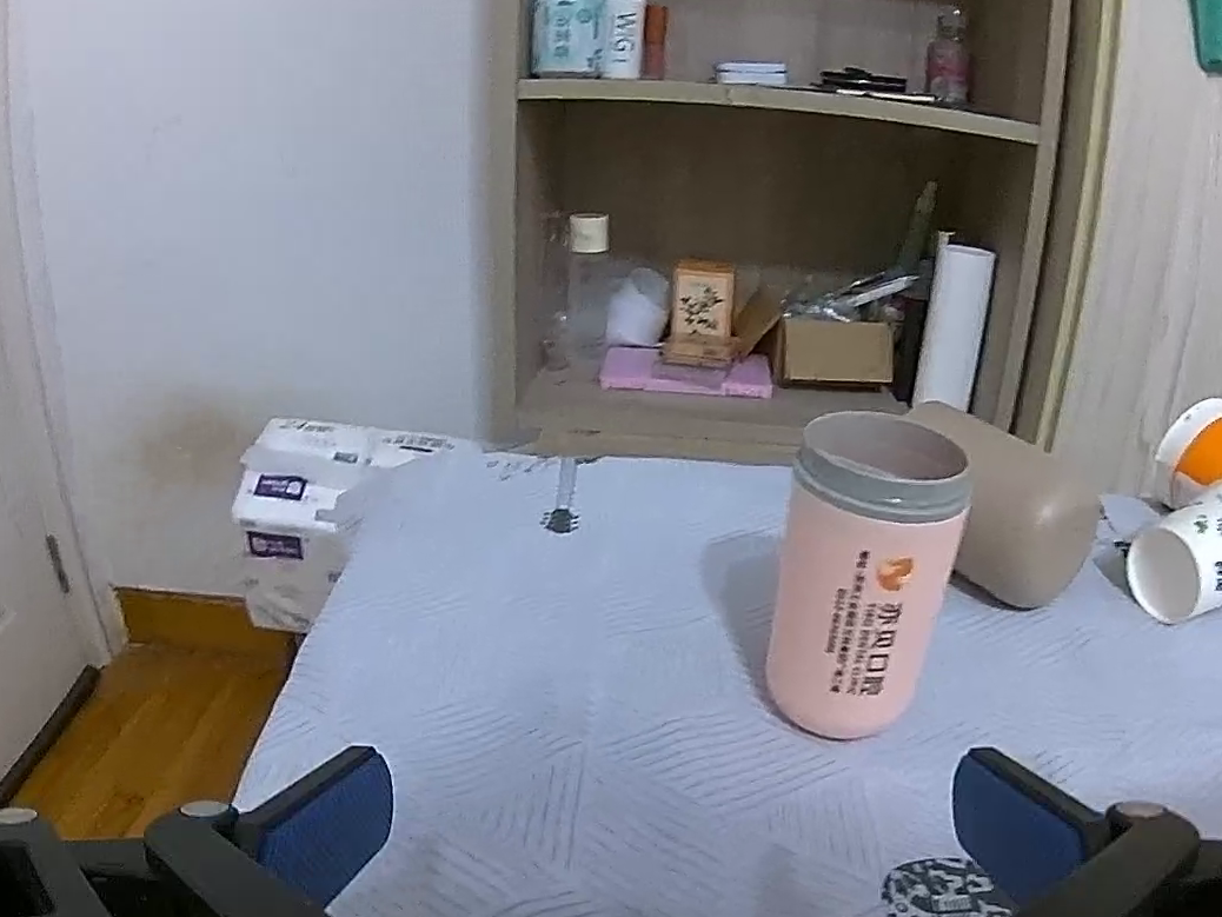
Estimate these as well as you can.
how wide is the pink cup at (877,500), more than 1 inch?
yes
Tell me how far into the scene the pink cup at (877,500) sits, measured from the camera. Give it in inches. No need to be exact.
The pink cup at (877,500) sits about 11 inches away.
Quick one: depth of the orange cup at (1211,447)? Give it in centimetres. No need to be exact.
48 centimetres.
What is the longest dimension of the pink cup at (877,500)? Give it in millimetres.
I'd guess 121 millimetres.
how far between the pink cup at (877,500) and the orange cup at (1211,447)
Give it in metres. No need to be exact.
Straight line: 0.35 metres.
